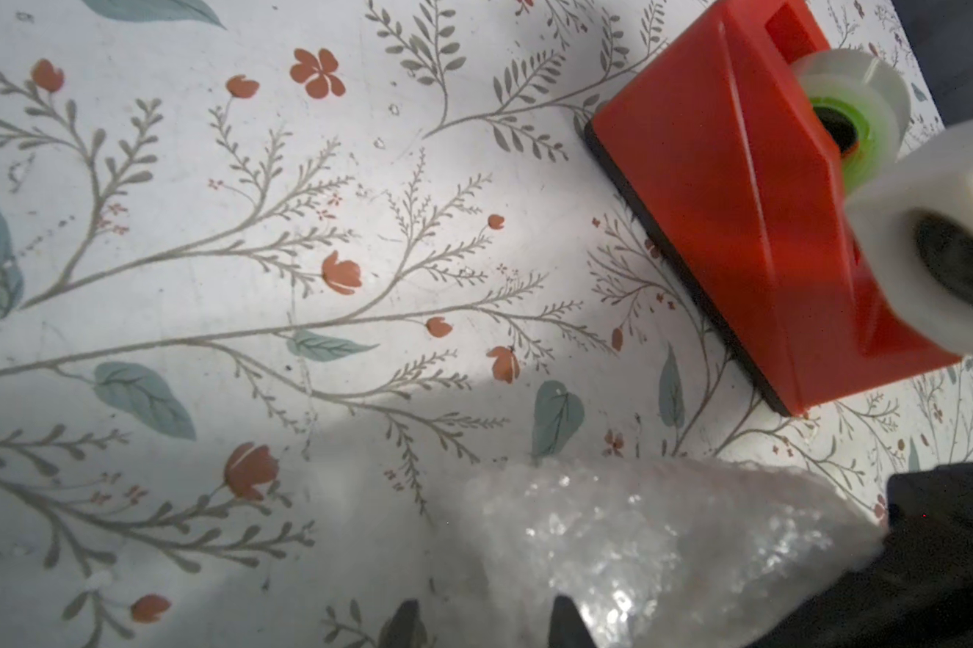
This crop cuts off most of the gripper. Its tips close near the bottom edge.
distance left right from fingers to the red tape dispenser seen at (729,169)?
Just about 3.4 inches to the right.

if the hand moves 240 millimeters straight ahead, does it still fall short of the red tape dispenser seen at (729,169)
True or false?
false

